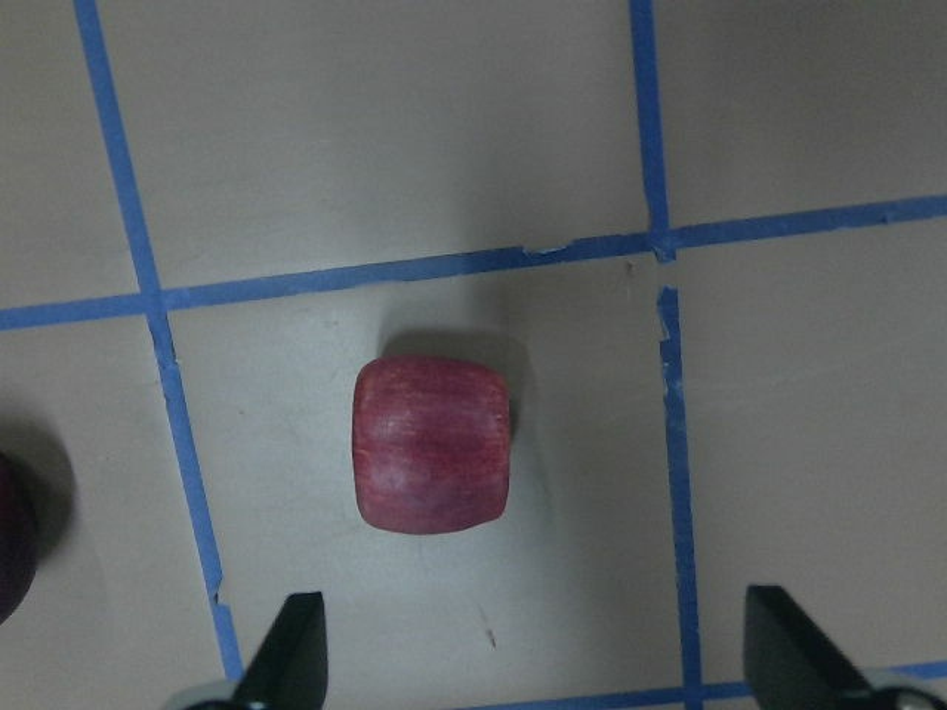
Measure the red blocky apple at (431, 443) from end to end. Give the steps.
True size ≈ 7.2 cm
Edges: (431, 357), (431, 533)
Size in the image = 533 - 357 = 176 px
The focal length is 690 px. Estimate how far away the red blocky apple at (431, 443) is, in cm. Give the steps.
Distance = focal length × true size / size in the image = 690 × 7.2 / 176 = 28.2 cm
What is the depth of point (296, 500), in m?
0.345
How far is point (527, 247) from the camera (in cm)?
31.4
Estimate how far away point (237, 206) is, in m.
0.313
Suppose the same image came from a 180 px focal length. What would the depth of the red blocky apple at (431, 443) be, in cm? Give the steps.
Distance = focal length × true size / size in the image = 180 × 7.2 / 176 = 7.4 cm
